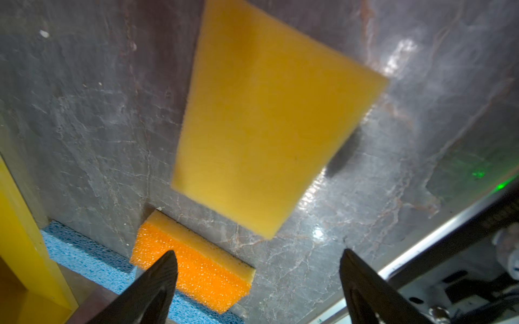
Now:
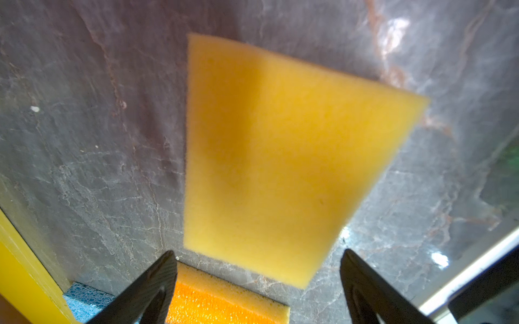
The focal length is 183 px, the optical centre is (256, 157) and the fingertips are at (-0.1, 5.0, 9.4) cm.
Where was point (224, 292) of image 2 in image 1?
[199, 245]
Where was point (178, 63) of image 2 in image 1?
[191, 16]
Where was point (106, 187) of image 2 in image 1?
[102, 127]
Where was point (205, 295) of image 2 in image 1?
[181, 244]
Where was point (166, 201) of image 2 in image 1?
[158, 150]
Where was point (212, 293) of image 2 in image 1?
[187, 244]
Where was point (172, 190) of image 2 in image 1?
[166, 139]
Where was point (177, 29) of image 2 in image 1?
out of view
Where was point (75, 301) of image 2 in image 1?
[52, 237]
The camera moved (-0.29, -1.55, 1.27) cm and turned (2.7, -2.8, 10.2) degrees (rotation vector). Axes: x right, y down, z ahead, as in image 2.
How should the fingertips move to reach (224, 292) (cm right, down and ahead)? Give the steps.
Same point in image 1: (199, 245)
Lens distortion: small, but non-square pixels can throw off triangulation
Depth ≈ 15.7 cm
Right of the camera ≈ -2.7 cm
Down from the camera ≈ 10.9 cm
Offset = (right, down, depth) - fingertips = (-2.7, 10.9, 15.7) - (-0.1, 5.0, 9.4) = (-2.6, 5.9, 6.3) cm
Between the fingers? no
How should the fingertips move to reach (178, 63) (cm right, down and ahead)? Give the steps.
Same point in image 1: (191, 16)
Lens distortion: small, but non-square pixels can throw off triangulation
Depth ≈ 8.5 cm
Right of the camera ≈ -3.6 cm
Down from the camera ≈ -4.1 cm
Offset = (right, down, depth) - fingertips = (-3.6, -4.1, 8.5) - (-0.1, 5.0, 9.4) = (-3.5, -9.1, -0.9) cm
Between the fingers? no
